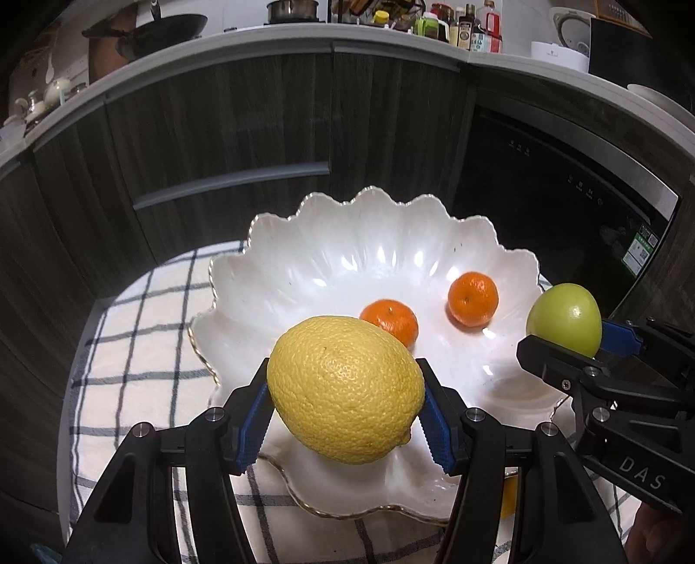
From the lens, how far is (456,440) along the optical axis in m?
0.066

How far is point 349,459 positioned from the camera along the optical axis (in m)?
0.076

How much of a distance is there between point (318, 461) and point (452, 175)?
85.2cm

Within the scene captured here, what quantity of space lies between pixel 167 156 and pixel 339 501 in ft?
2.517

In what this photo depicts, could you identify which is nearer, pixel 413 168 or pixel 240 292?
pixel 240 292

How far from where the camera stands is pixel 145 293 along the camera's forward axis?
25.2 cm

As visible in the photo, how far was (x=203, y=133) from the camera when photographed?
505mm

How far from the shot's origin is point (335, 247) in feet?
0.877

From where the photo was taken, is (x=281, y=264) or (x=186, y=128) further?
(x=186, y=128)

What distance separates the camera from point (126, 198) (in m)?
0.536

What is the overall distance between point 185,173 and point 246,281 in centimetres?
58.6

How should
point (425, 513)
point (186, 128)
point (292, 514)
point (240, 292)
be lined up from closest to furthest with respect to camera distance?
point (425, 513) → point (292, 514) → point (240, 292) → point (186, 128)

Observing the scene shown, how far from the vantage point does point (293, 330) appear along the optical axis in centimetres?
9.4

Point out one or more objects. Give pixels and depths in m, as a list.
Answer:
- large yellow lemon (345, 388): 0.074 m
- white scalloped bowl (347, 260): 0.271 m
- apple (564, 319): 0.095 m

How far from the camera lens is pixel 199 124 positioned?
1.584 feet

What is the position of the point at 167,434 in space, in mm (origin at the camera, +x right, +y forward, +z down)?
(-58, 64, 45)

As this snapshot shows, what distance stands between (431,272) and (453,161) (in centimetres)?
64.2

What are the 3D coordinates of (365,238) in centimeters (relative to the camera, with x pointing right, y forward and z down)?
(2.2, 27.6, -6.0)
